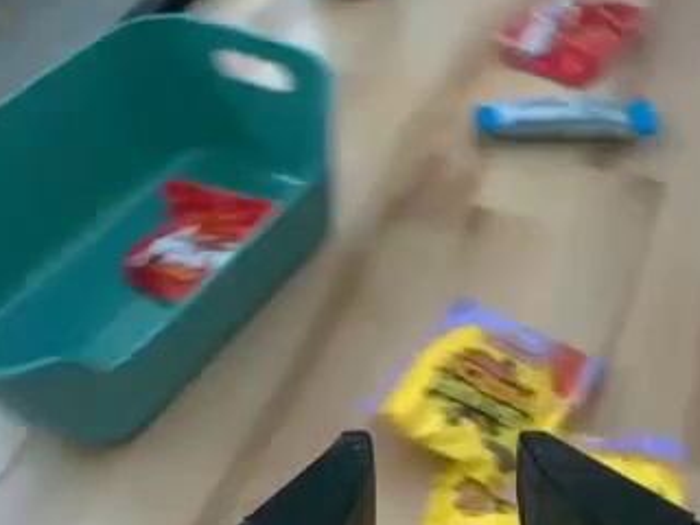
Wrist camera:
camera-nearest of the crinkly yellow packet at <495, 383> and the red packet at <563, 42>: the crinkly yellow packet
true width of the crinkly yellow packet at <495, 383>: 5.9 cm
